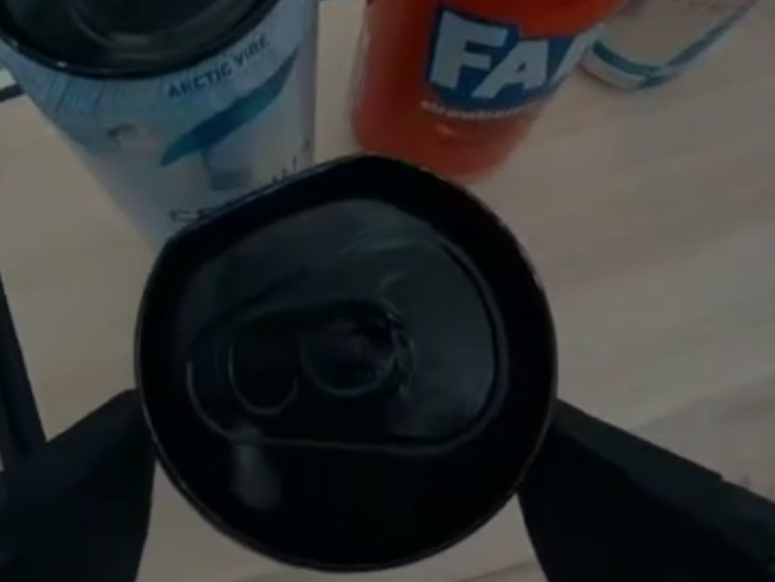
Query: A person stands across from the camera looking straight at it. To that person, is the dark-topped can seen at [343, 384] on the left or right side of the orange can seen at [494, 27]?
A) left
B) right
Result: B) right
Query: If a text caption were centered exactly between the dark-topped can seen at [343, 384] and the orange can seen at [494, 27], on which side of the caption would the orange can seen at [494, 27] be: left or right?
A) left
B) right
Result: B) right
